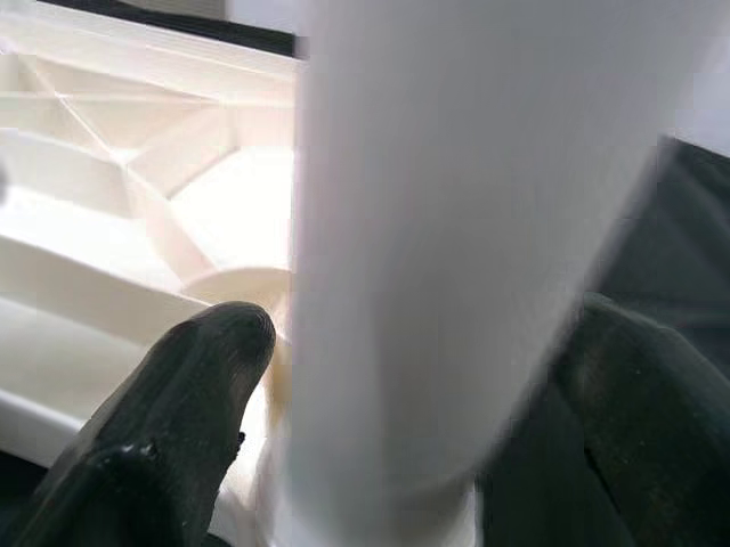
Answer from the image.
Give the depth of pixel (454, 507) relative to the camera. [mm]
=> 87
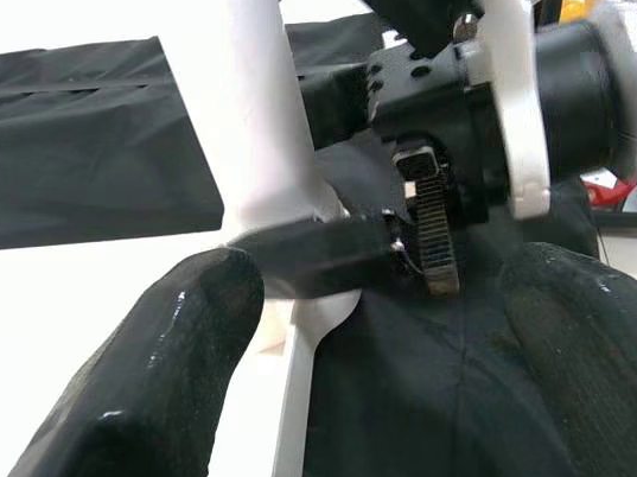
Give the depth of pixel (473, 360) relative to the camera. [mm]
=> 170
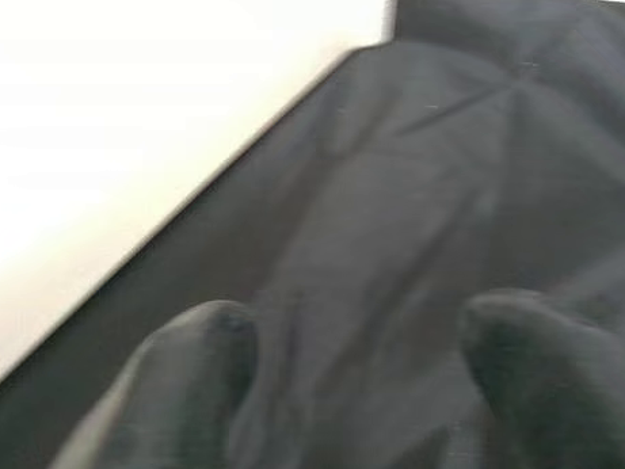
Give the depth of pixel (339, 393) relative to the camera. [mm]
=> 144
